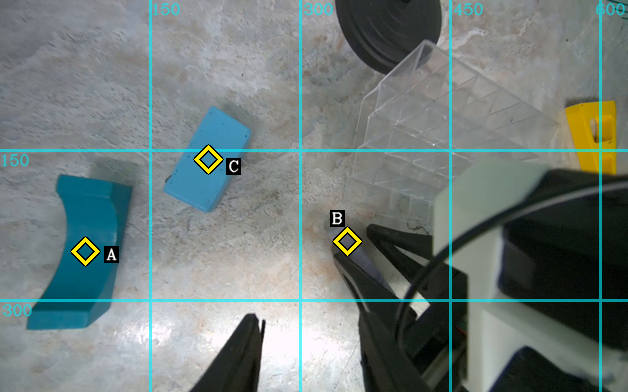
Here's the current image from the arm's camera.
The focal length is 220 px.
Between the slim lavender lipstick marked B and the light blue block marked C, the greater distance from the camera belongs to the slim lavender lipstick.
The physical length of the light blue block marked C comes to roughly 5.7 centimetres.
